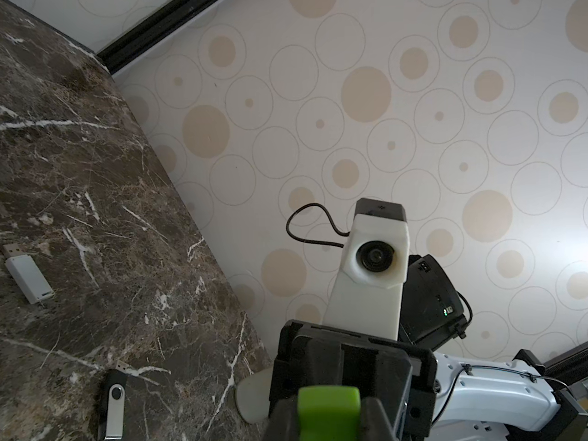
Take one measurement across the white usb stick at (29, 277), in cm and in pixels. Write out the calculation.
Actual size ~ 5.5 cm
Opposite edges: (7, 244), (43, 299)
Size in the image = sqrt((43 - 7)**2 + (299 - 244)**2) = 66 px
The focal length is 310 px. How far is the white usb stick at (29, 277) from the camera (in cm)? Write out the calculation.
Depth = focal length * actual size / size in the image = 310 * 5.5 / 66 = 25.8 cm
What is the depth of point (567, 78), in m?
0.625
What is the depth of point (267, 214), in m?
0.693
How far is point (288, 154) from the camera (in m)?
0.675
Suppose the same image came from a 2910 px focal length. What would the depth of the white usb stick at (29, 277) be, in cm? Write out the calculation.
Depth = focal length * actual size / size in the image = 2910 * 5.5 / 66 = 242.5 cm
